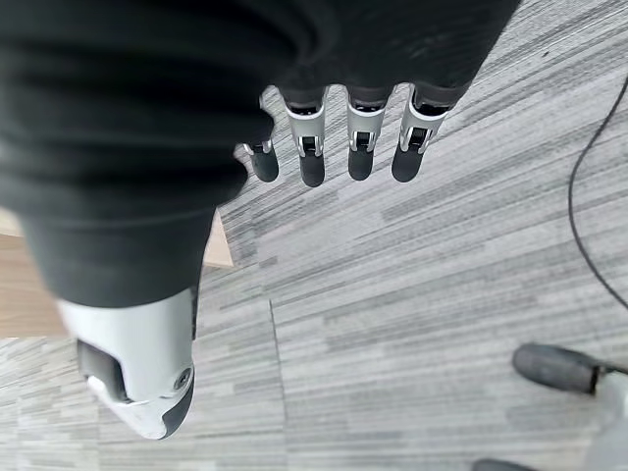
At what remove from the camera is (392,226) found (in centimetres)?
66.0

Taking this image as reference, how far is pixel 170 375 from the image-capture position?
0.085 metres

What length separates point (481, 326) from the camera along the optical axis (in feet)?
1.781

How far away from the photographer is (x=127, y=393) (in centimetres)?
8.1

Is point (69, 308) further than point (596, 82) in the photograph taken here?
No

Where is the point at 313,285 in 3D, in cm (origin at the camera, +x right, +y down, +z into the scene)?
(3.7, 8.6, 75.2)

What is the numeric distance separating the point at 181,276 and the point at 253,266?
81.6cm

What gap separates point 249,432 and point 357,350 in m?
0.385

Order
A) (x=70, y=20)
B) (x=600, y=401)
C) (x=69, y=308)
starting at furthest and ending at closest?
(x=600, y=401), (x=69, y=308), (x=70, y=20)

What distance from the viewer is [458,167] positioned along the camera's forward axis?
23.61 inches

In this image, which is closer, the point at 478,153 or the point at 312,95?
the point at 312,95

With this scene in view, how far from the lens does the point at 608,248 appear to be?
0.461 meters

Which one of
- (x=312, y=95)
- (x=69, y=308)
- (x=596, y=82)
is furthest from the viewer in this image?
(x=596, y=82)

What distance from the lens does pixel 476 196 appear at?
574 mm

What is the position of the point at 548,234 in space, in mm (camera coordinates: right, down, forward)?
(407, -26, 506)

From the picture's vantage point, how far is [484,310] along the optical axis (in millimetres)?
544

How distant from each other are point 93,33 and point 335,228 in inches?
28.01

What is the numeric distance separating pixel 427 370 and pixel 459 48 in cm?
61.9

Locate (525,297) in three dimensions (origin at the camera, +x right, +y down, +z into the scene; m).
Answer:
(0.374, 0.079, 0.513)

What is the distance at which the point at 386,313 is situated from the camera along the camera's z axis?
2.105 ft

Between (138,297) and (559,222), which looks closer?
(138,297)

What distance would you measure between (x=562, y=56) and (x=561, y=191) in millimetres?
242

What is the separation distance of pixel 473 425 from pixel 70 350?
5.420 feet
